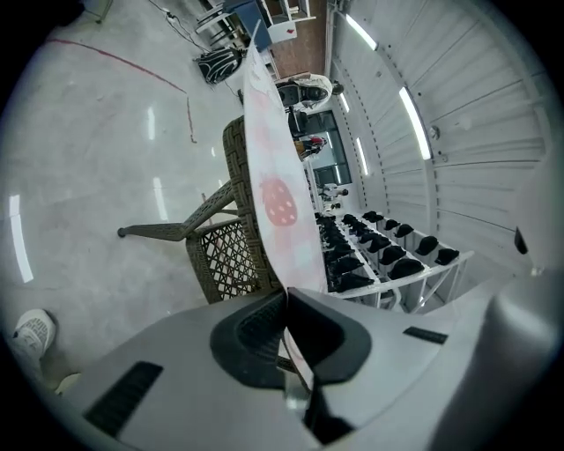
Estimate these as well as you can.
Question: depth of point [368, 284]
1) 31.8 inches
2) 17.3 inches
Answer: 1

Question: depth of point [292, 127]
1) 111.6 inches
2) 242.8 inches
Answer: 1

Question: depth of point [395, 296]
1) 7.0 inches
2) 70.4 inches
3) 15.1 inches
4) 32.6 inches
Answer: 4

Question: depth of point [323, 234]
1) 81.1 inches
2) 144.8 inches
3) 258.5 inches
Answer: 1

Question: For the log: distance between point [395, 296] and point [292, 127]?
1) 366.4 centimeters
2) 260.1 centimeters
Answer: 1

